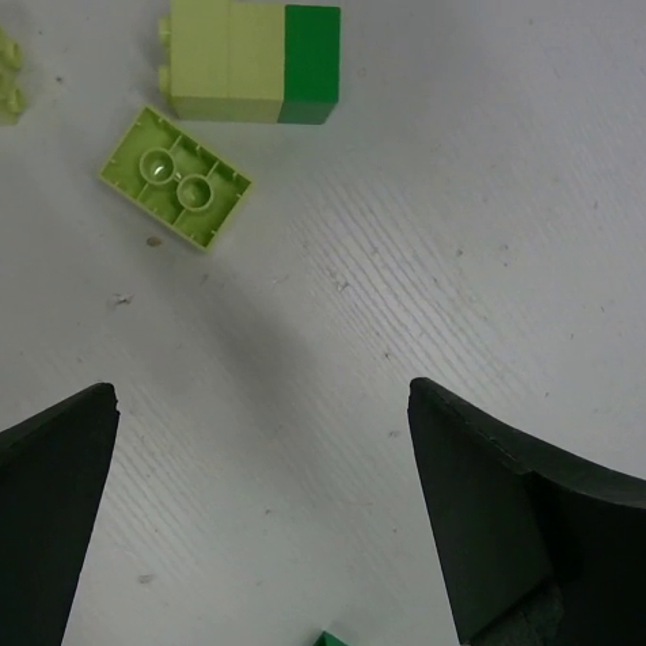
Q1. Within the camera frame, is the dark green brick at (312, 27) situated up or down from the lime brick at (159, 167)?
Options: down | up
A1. up

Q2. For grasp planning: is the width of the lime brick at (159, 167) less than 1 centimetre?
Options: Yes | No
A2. No

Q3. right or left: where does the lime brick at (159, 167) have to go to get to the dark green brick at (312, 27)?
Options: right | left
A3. right

